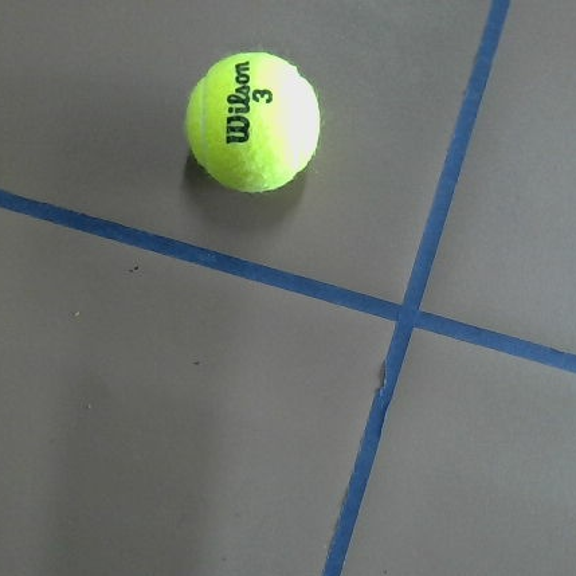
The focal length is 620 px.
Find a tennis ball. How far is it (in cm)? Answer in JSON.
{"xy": [251, 120], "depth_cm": 29.2}
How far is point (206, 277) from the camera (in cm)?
35.8
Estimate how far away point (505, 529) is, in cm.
36.1
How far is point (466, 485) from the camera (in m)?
0.36
